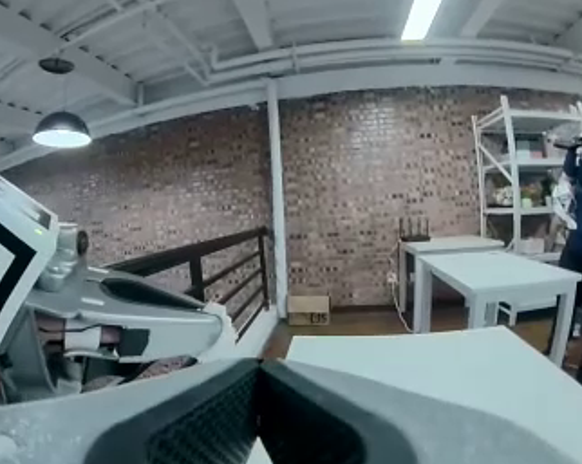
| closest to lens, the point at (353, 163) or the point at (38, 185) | The point at (353, 163). |
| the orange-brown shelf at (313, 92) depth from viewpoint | Not in the image. |
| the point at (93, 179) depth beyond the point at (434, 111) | 50 centimeters. |
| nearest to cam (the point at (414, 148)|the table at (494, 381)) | The table at (494, 381). |
